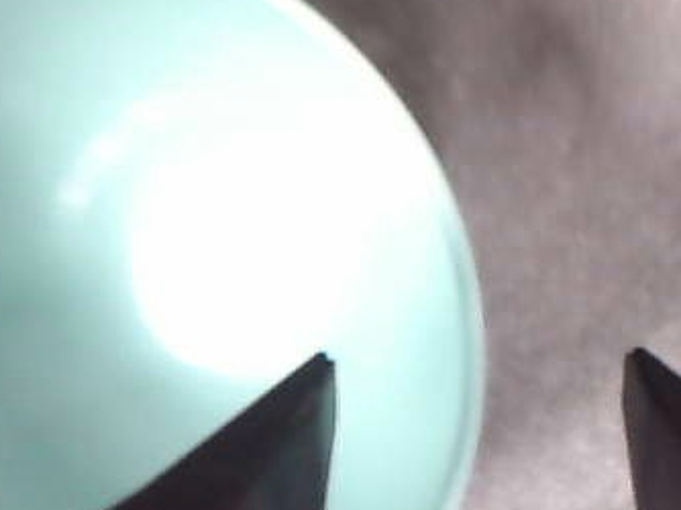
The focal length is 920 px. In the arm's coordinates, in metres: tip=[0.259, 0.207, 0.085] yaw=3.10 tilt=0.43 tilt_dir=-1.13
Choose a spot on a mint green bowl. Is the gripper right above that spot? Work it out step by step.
Mint green bowl: at (117, 186)
Where the gripper would land: (538, 318)
Offset right in the picture ≈ -0.082 m
Offset up in the picture ≈ 0.024 m
Picture right, in the arm's axes = (cos(yaw), sin(yaw)) = (cos(3.10), sin(3.10)) = (-0.999, 0.042)
Picture up, in the arm's axes = (-sin(yaw), cos(yaw)) = (-0.042, -0.999)
Move = offset right * picture right + offset up * picture up = -0.082 * (-0.999, 0.042) + 0.024 * (-0.042, -0.999) = (0.081, -0.027) m
Target = tip + move = (0.259, 0.207) + (0.081, -0.027) = (0.340, 0.180) m
Length of the move = sqrt(0.081^2 + (-0.027)^2) = 0.085 m
Lined up (within 0.02 m)? 0.085 >= 0.02, so no
